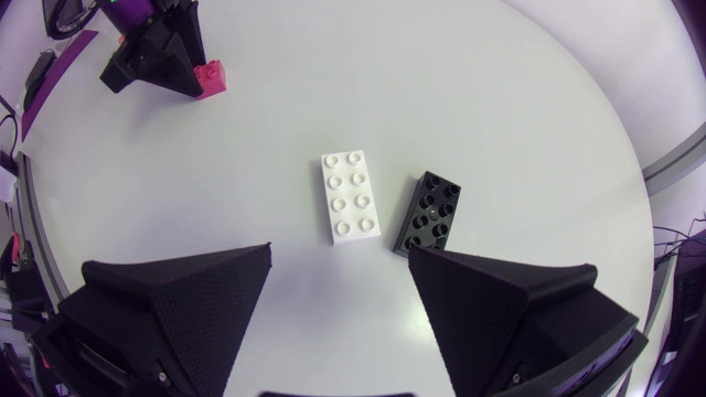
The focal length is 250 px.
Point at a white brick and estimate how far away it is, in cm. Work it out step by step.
Position in the image: (353, 197)
Opposite edges: (343, 152), (357, 238)
Size in the image = √((357 - 343)² + (238 - 152)²) = 87 px
True size ≈ 6.2 cm
Distance = focal length · true size / size in the image = 250 · 6.2 / 87 = 17.8 cm
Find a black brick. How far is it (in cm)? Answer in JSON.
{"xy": [434, 213], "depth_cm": 16.7}
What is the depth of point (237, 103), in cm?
21.4
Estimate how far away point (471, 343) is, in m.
0.061
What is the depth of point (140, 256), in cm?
15.7
